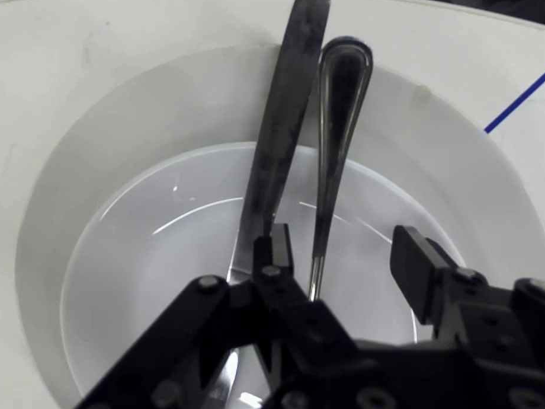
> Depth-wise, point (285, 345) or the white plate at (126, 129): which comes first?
point (285, 345)
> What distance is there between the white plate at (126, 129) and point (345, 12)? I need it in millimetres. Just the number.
105
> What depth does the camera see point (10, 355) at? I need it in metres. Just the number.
0.255
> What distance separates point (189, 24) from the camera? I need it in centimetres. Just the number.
19.2
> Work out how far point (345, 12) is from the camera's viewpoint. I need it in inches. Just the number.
7.1
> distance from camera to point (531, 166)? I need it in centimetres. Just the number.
18.9
